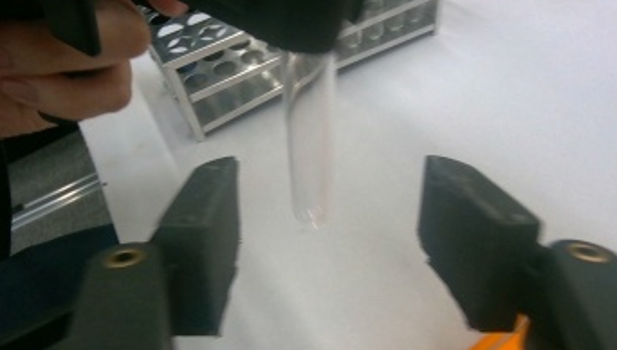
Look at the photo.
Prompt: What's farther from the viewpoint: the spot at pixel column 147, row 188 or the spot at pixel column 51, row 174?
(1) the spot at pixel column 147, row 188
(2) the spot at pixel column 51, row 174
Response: (2)

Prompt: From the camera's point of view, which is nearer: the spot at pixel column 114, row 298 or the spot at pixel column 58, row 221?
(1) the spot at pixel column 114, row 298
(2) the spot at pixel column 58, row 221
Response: (1)

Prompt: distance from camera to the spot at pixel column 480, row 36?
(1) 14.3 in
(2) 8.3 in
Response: (1)

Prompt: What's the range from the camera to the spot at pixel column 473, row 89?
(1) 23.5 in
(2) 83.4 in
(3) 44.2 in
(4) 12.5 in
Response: (4)

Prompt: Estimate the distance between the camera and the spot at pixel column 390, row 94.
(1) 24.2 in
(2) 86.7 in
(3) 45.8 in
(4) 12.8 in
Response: (4)

